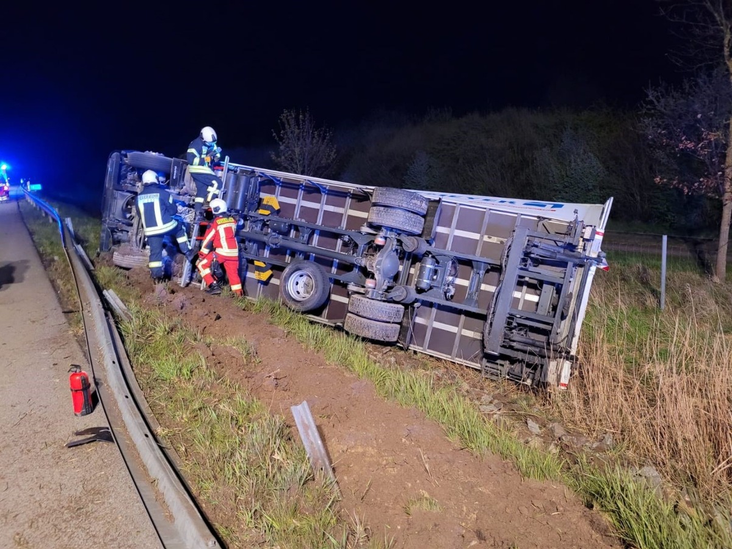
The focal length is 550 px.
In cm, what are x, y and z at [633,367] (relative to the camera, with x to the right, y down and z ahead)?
(326, 113, 672)

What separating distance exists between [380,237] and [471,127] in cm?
2132

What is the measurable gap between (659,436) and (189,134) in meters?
55.7

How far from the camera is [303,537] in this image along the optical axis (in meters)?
3.11

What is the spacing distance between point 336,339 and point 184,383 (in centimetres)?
209

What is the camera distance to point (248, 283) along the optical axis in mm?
8624

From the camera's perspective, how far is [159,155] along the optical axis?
9968mm

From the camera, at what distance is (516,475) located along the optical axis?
4027 mm

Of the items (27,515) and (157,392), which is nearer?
(27,515)

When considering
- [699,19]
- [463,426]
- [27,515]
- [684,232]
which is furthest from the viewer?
[684,232]

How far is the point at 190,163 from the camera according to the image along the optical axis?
8.66 metres

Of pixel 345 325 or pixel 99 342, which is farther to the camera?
pixel 345 325

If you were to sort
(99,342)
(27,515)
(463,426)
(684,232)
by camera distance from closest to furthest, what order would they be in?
1. (27,515)
2. (463,426)
3. (99,342)
4. (684,232)

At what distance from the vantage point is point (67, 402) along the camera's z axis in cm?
454

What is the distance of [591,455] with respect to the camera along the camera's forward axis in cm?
514

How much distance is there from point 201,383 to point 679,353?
567 cm

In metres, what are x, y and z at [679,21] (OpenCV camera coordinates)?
(6.02, -4.85, 10.56)

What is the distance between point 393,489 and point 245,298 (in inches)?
189

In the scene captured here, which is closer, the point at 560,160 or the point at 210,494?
the point at 210,494

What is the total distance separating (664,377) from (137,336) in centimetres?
562

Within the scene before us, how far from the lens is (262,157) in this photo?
36469 millimetres

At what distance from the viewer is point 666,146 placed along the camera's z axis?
13232 millimetres

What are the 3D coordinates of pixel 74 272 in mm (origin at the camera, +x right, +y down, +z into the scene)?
(-4418, -28, 8349)
